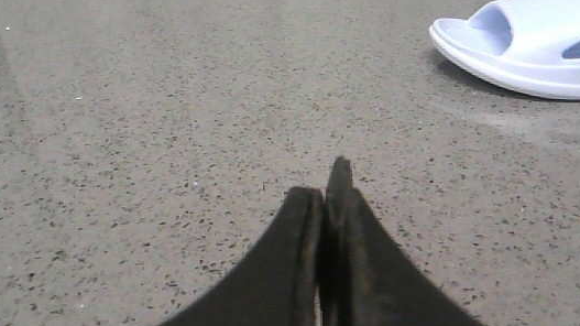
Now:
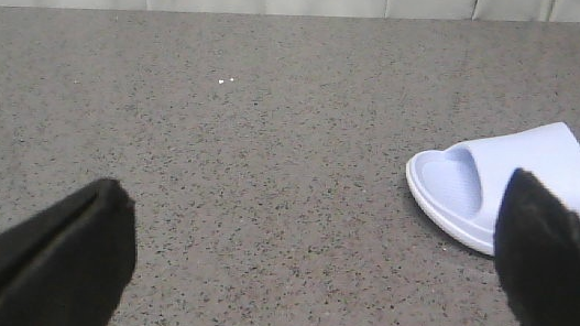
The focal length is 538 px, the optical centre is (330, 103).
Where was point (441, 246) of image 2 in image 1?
[470, 91]
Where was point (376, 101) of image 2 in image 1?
[394, 8]
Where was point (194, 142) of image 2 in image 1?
[207, 32]
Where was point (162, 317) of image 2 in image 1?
[172, 135]
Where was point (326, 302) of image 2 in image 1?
[348, 126]
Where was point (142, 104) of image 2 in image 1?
[154, 10]
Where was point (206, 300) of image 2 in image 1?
[219, 124]
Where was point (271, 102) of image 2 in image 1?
[286, 10]
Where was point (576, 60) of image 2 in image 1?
out of view
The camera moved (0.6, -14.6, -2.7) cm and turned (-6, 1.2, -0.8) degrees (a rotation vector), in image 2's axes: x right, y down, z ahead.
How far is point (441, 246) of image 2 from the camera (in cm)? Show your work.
Same point in image 1: (470, 91)
Lens distortion: small
Corrected for the turn = (470, 91) rotated by (6, -1.2, 0.8) degrees = (460, 36)
Parallax in y = 36 − 246 = -210 px
Pixels from centre = 36 − 103 = -67 px
Depth = (focal length × move down − pixels from centre × move ahead) ÷ parallax = (538 × (-14.6) − (-67) × (-2.7)) ÷ (-210) = (-7854.8 − 180.9) ÷ (-210) = -8035.7 ÷ (-210) = 38.3 cm
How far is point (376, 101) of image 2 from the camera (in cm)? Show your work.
Same point in image 1: (394, 8)
Lens distortion: small
Corrected for the turn = (394, 8) rotated by (6, -1.2, 0.8) degrees = (386, -50)
Parallax in y = -50 − 101 = -151 px
Pixels from centre = -50 − 103 = -153 px
Depth = (focal length × move down − pixels from centre × move ahead) ÷ parallax = (538 × (-14.6) − (-153) × (-2.7)) ÷ (-151) = (-7854.8 − 413.1) ÷ (-151) = -8267.9 ÷ (-151) = 54.8 cm
